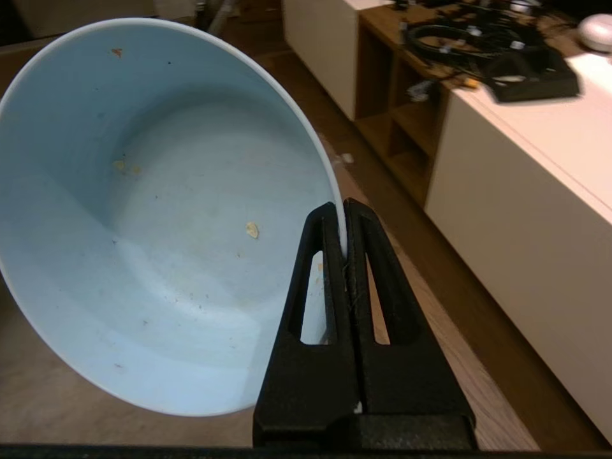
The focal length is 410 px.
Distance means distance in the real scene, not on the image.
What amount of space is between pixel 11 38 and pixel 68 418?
6.430 feet

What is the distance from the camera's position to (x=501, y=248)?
0.745 metres

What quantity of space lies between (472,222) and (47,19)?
7.194 feet

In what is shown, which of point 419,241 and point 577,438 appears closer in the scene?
point 577,438

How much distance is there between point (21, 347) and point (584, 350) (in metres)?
1.073

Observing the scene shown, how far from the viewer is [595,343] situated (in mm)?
597

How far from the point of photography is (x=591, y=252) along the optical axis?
556mm

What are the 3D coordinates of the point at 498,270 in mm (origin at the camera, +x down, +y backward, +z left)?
(78, -775, -365)

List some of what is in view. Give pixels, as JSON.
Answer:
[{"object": "dish", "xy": [153, 217]}]

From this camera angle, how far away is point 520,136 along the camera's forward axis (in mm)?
629

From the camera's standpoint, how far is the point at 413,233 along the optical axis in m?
1.056

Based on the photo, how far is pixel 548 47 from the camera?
68.9 centimetres

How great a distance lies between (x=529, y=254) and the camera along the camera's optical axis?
0.678 meters

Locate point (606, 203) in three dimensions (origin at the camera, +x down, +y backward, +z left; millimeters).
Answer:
(-35, -529, -393)

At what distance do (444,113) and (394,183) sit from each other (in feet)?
1.371

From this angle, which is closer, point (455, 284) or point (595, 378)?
point (595, 378)

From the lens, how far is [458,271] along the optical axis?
38.35 inches
